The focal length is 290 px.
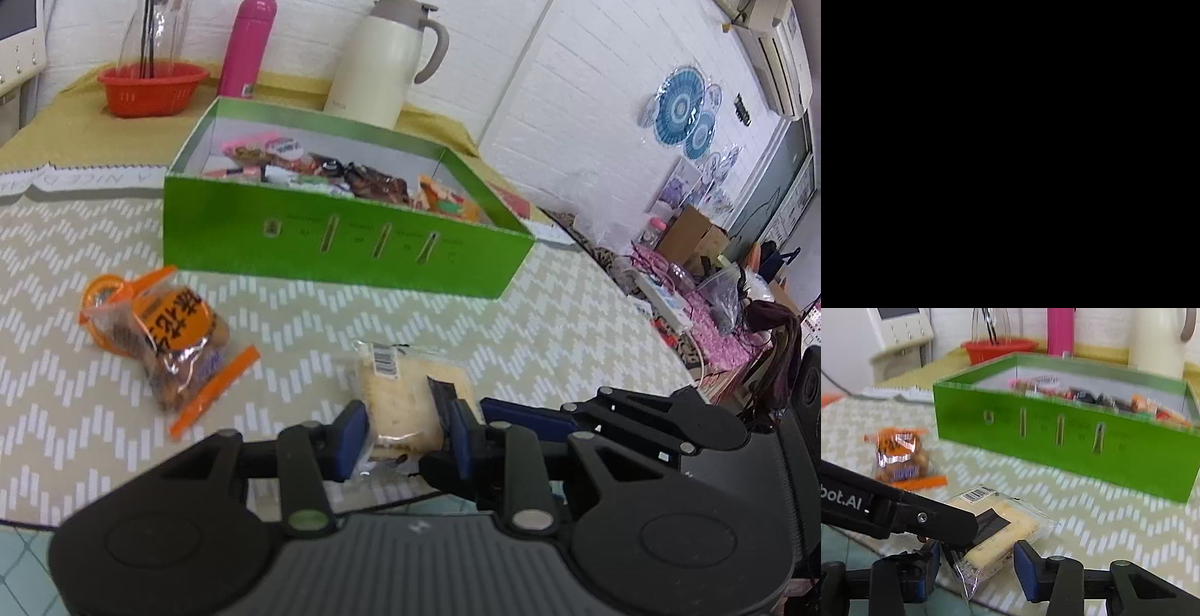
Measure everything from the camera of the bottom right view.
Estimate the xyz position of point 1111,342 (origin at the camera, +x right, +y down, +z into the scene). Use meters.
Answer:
(0.253, -0.293, 0.663)

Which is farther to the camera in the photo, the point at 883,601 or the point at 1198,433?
the point at 1198,433

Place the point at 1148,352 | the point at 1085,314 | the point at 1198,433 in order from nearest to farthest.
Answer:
the point at 1198,433 < the point at 1148,352 < the point at 1085,314

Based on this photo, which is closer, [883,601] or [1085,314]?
[883,601]

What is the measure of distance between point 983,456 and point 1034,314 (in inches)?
21.91

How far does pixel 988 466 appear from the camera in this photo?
29.0 centimetres

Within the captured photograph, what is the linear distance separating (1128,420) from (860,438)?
1.030 feet

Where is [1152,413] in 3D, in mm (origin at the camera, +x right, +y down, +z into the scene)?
(140, -47, 267)

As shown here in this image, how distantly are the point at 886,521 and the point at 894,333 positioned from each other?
734 millimetres

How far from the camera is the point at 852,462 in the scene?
29.9cm

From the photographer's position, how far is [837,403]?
499 millimetres

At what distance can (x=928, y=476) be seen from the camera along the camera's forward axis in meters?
0.263

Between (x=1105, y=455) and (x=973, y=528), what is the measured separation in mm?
163

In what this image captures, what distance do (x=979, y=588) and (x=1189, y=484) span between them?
189mm

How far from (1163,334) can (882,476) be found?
22.29 inches

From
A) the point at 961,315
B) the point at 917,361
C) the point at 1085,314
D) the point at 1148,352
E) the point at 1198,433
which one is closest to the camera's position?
the point at 1198,433

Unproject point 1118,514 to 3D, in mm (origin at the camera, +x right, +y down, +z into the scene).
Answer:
(88, 41, 227)

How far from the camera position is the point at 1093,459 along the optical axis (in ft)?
0.846

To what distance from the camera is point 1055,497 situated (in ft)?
0.811

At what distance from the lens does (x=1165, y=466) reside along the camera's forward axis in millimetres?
226

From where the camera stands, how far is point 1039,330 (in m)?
0.721

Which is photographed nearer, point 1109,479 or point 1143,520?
point 1143,520

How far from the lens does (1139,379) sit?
0.388 meters
